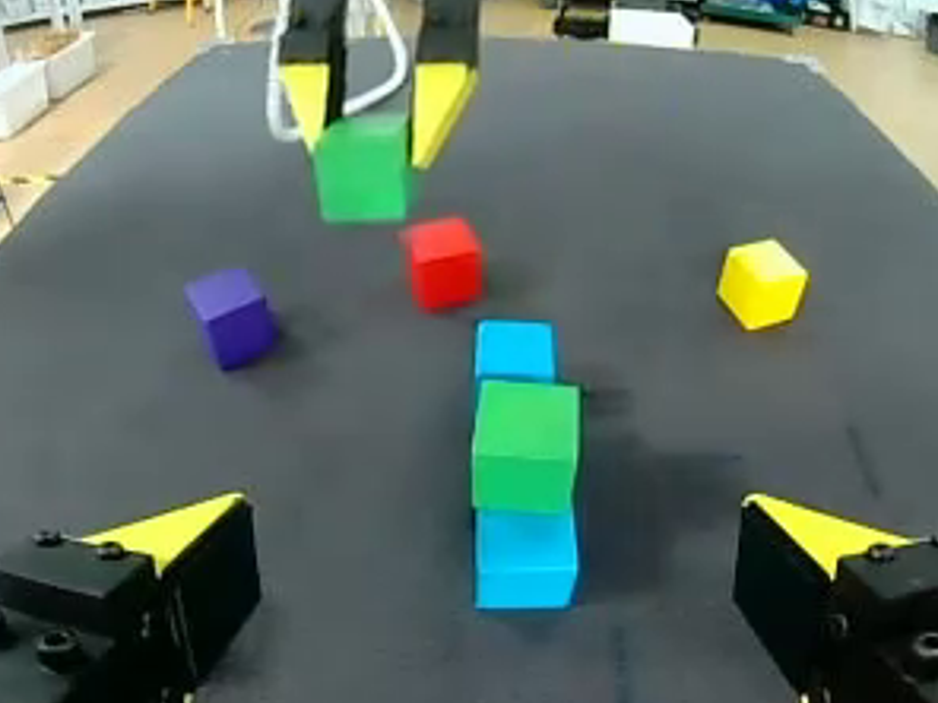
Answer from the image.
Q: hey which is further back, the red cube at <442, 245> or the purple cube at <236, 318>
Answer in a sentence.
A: The more distant is the red cube.
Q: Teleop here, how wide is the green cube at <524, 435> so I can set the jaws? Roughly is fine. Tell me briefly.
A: Around 3 cm, I'd say.
